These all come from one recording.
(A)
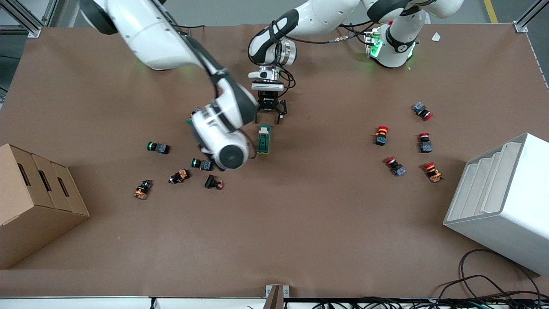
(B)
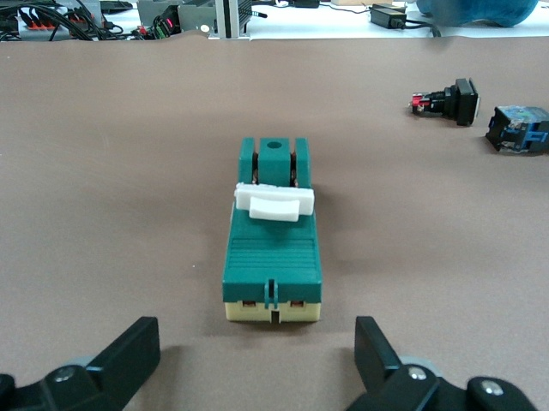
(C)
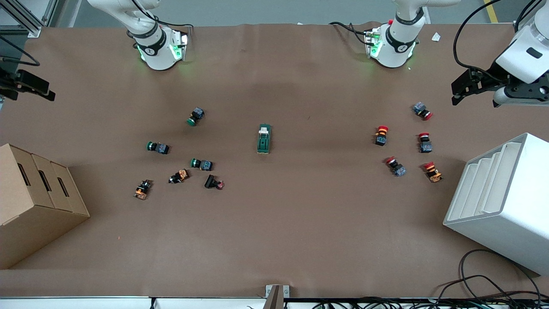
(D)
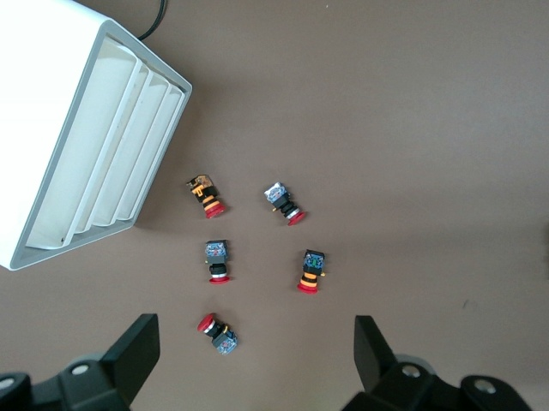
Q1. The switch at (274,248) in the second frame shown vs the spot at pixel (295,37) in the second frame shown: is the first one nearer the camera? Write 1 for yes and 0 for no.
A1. 1

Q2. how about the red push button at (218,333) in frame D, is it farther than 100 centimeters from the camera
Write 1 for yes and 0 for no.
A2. 0

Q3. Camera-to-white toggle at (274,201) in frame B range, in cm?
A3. ~16.9 centimeters.

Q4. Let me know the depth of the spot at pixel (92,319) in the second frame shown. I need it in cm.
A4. ~15.9 centimeters.

